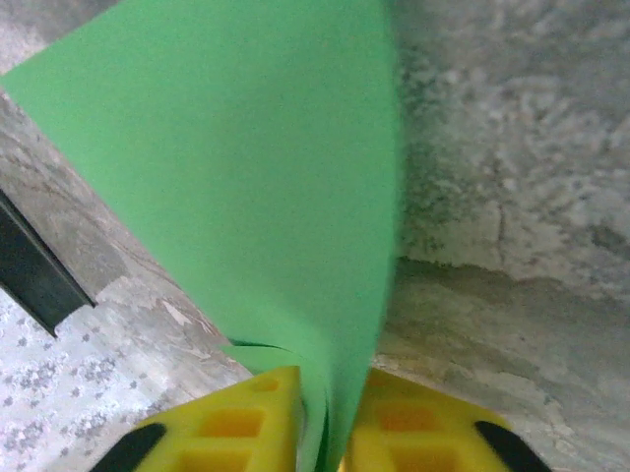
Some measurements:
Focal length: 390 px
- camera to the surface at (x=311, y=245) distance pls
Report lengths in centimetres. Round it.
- roughly 8 centimetres
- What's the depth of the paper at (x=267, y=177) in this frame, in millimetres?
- roughly 74 millimetres
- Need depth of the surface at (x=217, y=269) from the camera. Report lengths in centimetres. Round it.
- roughly 12 centimetres
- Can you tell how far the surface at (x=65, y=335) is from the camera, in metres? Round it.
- roughly 0.64 metres
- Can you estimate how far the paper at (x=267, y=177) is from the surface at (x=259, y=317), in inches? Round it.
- roughly 2 inches
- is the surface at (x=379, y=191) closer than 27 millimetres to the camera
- no
